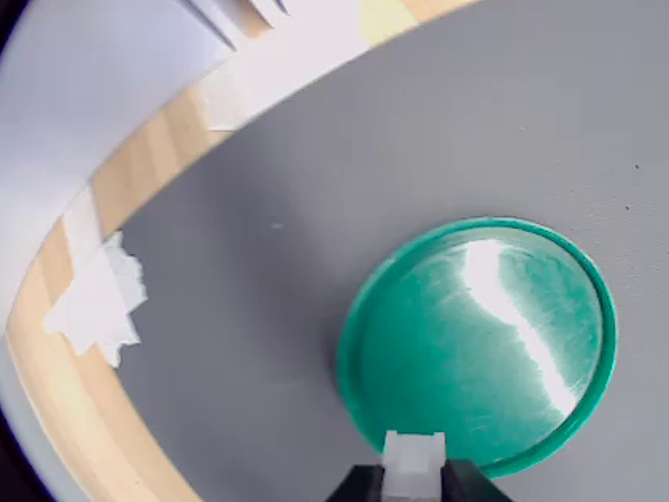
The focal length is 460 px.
| the spot at pixel x=378, y=10 range from camera | 13.2 cm |
| the spot at pixel x=256, y=281 camera depth | 14.1 cm |
| farther from camera (the spot at pixel x=185, y=208 vs the spot at pixel x=577, y=227) | The spot at pixel x=185, y=208 |
| estimated depth of the green lid seen at x=480, y=347 | 12.5 cm |
| the spot at pixel x=269, y=115 range from camera | 13.9 cm |
| larger camera distance the spot at pixel x=167, y=35 or the spot at pixel x=81, y=148 | The spot at pixel x=81, y=148 |
